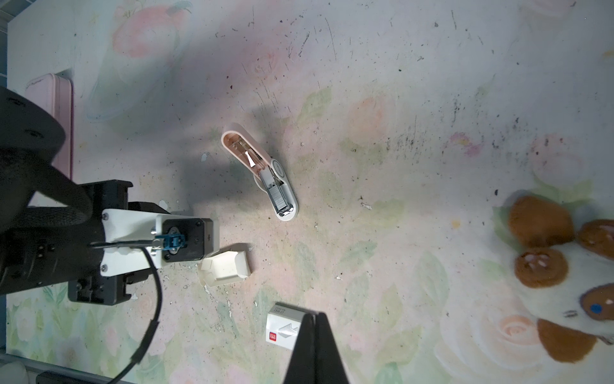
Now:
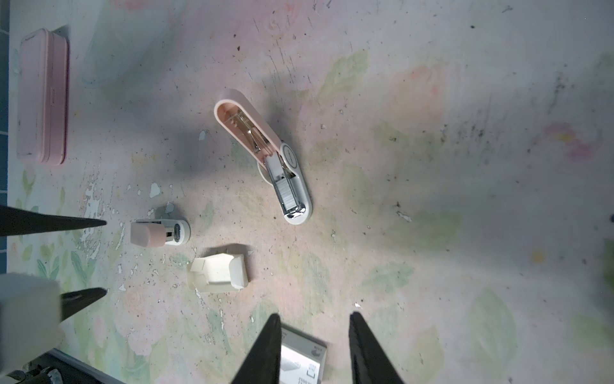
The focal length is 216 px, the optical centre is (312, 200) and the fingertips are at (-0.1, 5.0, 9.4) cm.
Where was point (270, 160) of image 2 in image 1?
[263, 172]
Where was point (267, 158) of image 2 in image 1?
[261, 171]
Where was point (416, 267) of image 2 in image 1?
[378, 242]
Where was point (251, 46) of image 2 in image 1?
[242, 85]
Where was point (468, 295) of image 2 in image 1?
[415, 257]
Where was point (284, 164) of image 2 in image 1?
[274, 174]
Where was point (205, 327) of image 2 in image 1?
[215, 318]
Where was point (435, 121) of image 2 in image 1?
[381, 136]
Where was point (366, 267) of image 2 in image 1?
[343, 247]
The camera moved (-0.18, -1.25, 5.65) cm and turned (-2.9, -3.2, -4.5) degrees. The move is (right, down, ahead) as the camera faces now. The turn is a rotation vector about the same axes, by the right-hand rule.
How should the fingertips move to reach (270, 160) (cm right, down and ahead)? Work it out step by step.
Same point in image 1: (263, 172)
Lens distortion: small
With the camera's turn undone = (263, 172) rotated by (2.9, 3.2, 4.5) degrees = (278, 158)
Parallax in x = 278 - 270 = 8 px, too small to triangulate
Depth by eye ≈ 19.1 cm
Right of the camera ≈ -3.7 cm
Down from the camera ≈ -3.3 cm
From the fingertips = (right, down, depth) - fingertips = (-3.7, -3.3, 19.1) - (-0.1, 5.0, 9.4) = (-3.6, -8.3, 9.7) cm
Would closing now pinch that exact spot? no
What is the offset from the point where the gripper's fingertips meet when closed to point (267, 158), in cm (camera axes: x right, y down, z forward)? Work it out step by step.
Same point in image 1: (261, 171)
Lens distortion: small
With the camera's turn undone = (261, 171) rotated by (2.9, 3.2, 4.5) degrees = (276, 157)
Parallax in x = 276 - 267 = 9 px, too small to triangulate
Depth by eye ≈ 19.1 cm
Right of the camera ≈ -3.9 cm
Down from the camera ≈ -3.5 cm
From the fingertips = (right, down, depth) - fingertips = (-3.9, -3.5, 19.1) - (-0.1, 5.0, 9.4) = (-3.8, -8.5, 9.7) cm
Would closing now pinch that exact spot? no
